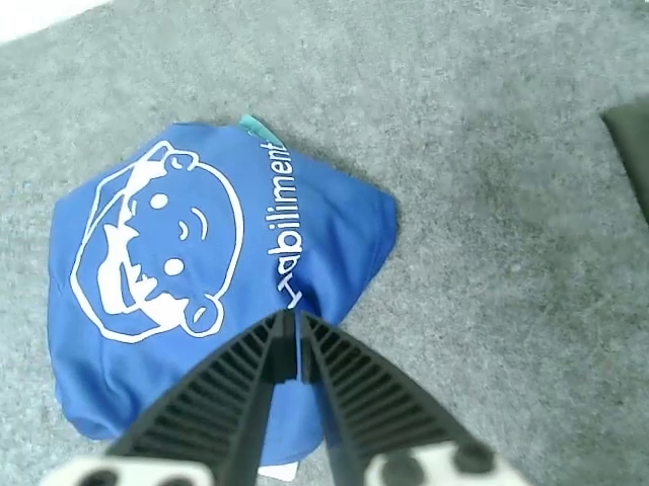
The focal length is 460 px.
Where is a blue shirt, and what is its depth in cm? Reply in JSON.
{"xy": [203, 273], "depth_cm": 27.6}
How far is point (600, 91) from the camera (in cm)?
30.2
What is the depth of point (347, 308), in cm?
29.1
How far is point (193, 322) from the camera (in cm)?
28.0
